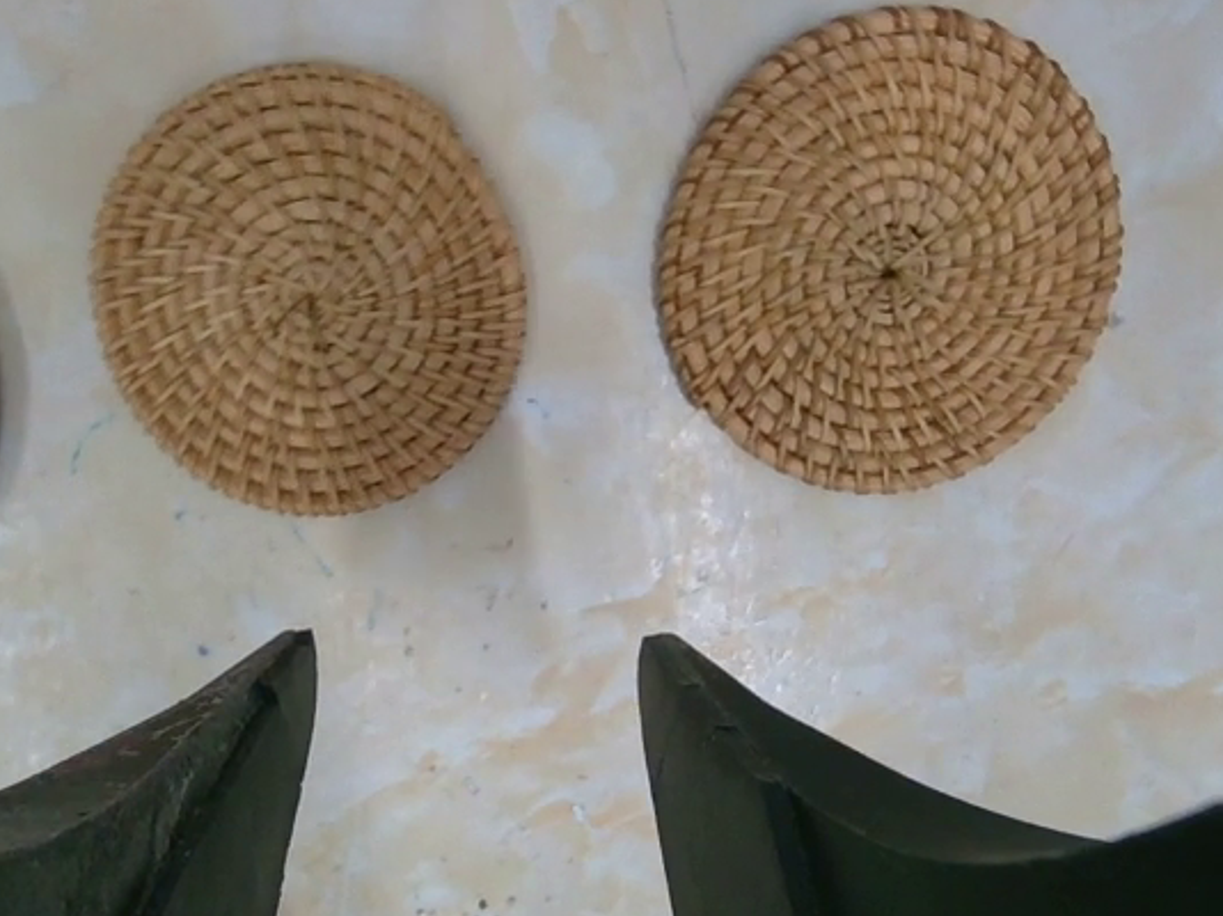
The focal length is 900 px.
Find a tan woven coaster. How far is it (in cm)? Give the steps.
Location: (889, 262)
Endpoints: (776, 467), (1008, 33)
Size in the image = √((1008 − 776)² + (467 − 33)²) = 492 px
Physical size ≈ 10.7 cm
Depth = focal length × physical size ÷ size in the image = 900 × 10.7 ÷ 492 = 19.6 cm
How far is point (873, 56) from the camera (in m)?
0.195
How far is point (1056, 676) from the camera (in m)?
0.234
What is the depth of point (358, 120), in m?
0.194
